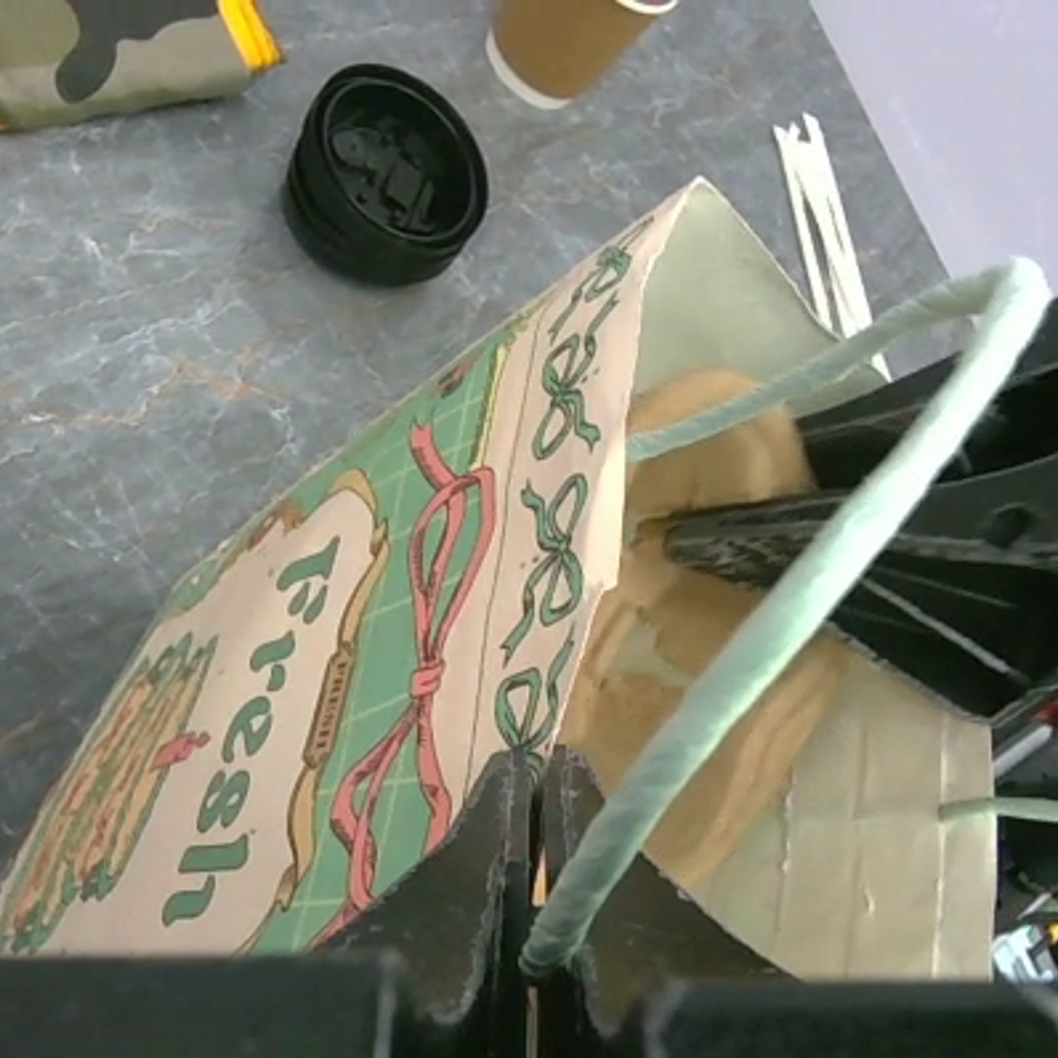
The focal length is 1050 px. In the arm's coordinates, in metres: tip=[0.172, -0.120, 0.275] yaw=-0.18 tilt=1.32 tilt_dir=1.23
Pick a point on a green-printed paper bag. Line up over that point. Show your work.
Green-printed paper bag: at (304, 719)
Going straight down, the gripper lands at: (148, 951)
Error right in the image ~ -0.013 m, ignoring height (the point only appears right of the landing spot because of the viewpoint)
Error up in the image ~ 0.025 m
Image right, in the arm's axes = (cos(yaw), sin(yaw)) = (cos(-0.18), sin(-0.18)) = (0.984, -0.179)
Image up, in the arm's axes = (-sin(yaw), cos(yaw)) = (0.179, 0.984)
Move = error right * image right + error up * image up = -0.013 * (0.984, -0.179) + 0.025 * (0.179, 0.984) = (-0.008, 0.027) m
Target = tip + move = (0.172, -0.120) + (-0.008, 0.027) = (0.164, -0.093) m
Length of the move = sqrt((-0.008)**2 + 0.027**2) = 0.028 m
Lined up to begin with (within 0.02 m)? 0.028 >= 0.02, so no
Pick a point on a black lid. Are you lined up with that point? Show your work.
Black lid: at (386, 192)
Going straight down, the gripper lands at: (148, 951)
Error right in the image ~ 0.052 m
Error up in the image ~ 0.340 m
Image right, in the arm's axes = (cos(yaw), sin(yaw)) = (cos(-0.18), sin(-0.18)) = (0.984, -0.179)
Image up, in the arm's axes = (-sin(yaw), cos(yaw)) = (0.179, 0.984)
Move = error right * image right + error up * image up = 0.052 * (0.984, -0.179) + 0.340 * (0.179, 0.984) = (0.112, 0.325) m
Target = tip + move = (0.172, -0.120) + (0.112, 0.325) = (0.284, 0.205) m
Length of the move = sqrt(0.112**2 + 0.325**2) = 0.344 m
Lined up (within 0.02 m)? 0.344 >= 0.02, so no
